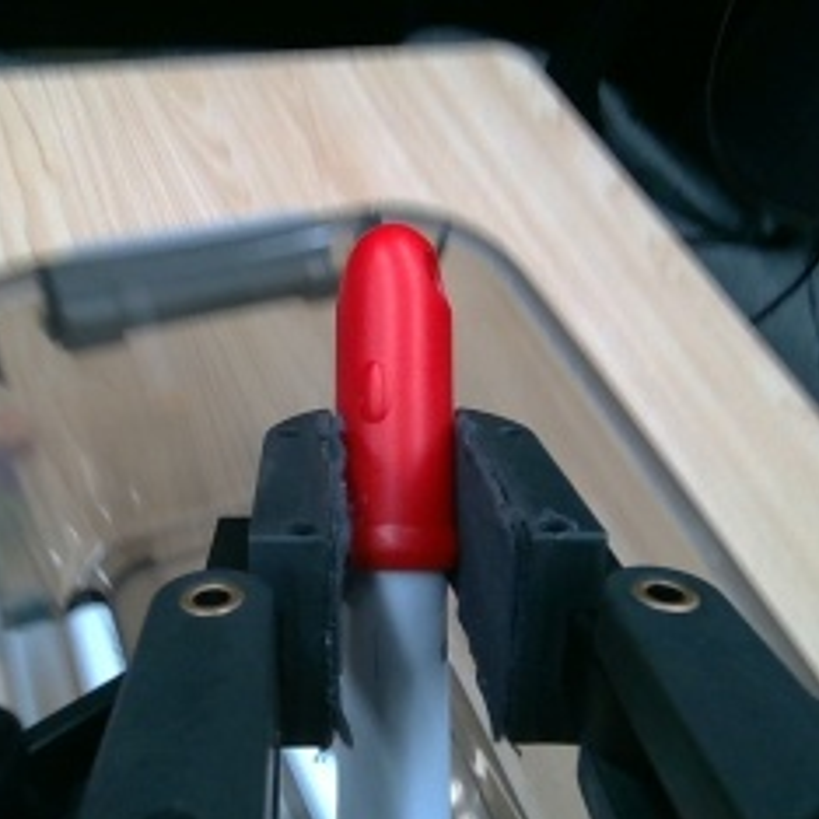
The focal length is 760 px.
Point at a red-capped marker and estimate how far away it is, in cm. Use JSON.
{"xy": [393, 411], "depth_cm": 10.9}
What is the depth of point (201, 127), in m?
0.429
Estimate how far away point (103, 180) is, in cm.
39.2
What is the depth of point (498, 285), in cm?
22.1
